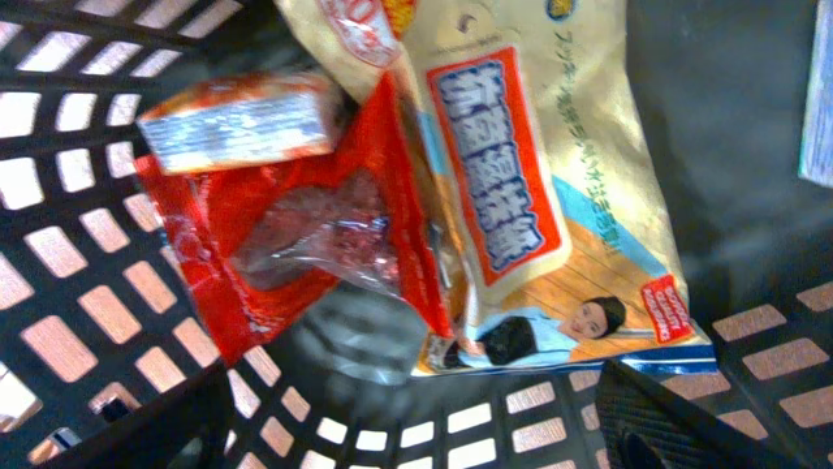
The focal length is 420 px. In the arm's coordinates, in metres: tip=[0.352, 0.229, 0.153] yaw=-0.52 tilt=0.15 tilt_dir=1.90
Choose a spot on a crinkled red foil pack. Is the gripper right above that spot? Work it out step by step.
Crinkled red foil pack: at (212, 203)
Where the gripper would land: (438, 247)
Offset right in the image ≈ -0.104 m
Offset up in the image ≈ 0.011 m
Image right, in the arm's axes = (cos(yaw), sin(yaw)) = (cos(-0.52), sin(-0.52)) = (0.868, -0.497)
Image up, in the arm's axes = (-sin(yaw), cos(yaw)) = (0.497, 0.868)
Move = offset right · image right + offset up · image up = -0.104 · (0.868, -0.497) + 0.011 · (0.497, 0.868) = (-0.085, 0.061) m
Target = tip + move = (0.352, 0.229) + (-0.085, 0.061) = (0.267, 0.290) m
Distance to move = √((-0.085)² + 0.061²) = 0.105 m
Lined up (within 0.02 m)? 0.105 ≥ 0.02, so no
